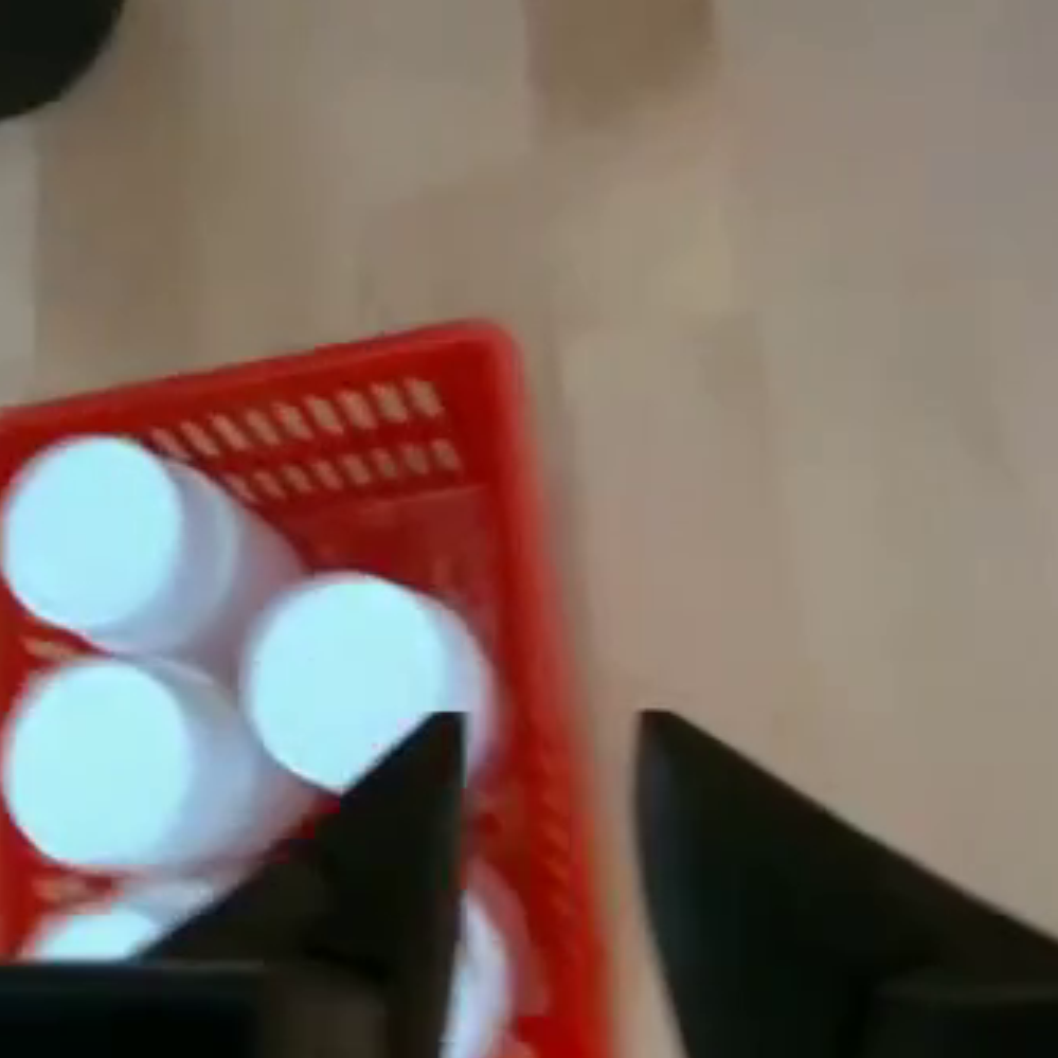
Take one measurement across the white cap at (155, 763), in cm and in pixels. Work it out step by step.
Actual size ~ 3.3 cm
Edges: (155, 665), (155, 865)
Size in the image = 865 - 665 = 200 px
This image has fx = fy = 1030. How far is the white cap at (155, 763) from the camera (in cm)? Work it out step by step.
Distance = focal length * actual size / size in the image = 1030 * 3.3 / 200 = 17.0 cm
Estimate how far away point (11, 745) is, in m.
0.176
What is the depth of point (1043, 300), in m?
0.232
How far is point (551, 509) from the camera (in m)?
0.242
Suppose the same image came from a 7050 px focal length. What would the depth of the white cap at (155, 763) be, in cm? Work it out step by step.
Distance = focal length * actual size / size in the image = 7050 * 3.3 / 200 = 116.3 cm
